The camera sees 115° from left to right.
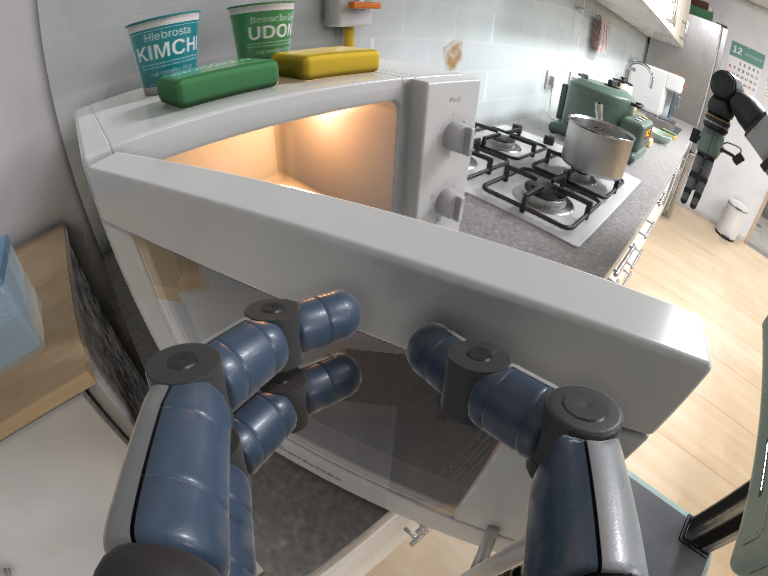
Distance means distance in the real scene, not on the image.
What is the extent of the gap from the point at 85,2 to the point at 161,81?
0.31 m

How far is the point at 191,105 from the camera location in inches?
11.32

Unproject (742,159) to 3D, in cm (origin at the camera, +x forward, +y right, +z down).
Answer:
(49.3, 71.1, -25.5)

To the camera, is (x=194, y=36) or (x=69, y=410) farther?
(x=194, y=36)

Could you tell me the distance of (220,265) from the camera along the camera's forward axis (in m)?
0.18

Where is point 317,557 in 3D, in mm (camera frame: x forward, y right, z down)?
(260, -55, 223)

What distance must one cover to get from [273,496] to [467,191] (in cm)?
65.8

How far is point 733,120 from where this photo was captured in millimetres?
2307

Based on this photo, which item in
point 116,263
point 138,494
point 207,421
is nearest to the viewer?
point 138,494

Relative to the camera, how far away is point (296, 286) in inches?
6.16

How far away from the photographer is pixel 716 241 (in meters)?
2.62

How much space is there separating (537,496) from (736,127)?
4298 mm

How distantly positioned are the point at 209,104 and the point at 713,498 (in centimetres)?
196.0

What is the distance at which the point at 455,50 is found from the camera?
920mm

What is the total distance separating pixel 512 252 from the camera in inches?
5.09

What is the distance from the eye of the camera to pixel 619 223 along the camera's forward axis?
2.365ft

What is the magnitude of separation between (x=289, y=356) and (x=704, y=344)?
0.437 ft

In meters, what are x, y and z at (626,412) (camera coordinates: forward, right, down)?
(0.115, 0.088, 0.045)

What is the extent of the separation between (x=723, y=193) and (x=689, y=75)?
1.34 metres

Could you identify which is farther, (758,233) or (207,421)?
(758,233)

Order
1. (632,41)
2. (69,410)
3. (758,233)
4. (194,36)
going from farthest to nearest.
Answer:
(758,233) > (632,41) > (194,36) > (69,410)

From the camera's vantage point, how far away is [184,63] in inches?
14.07

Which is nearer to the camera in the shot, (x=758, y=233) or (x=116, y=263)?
(x=116, y=263)
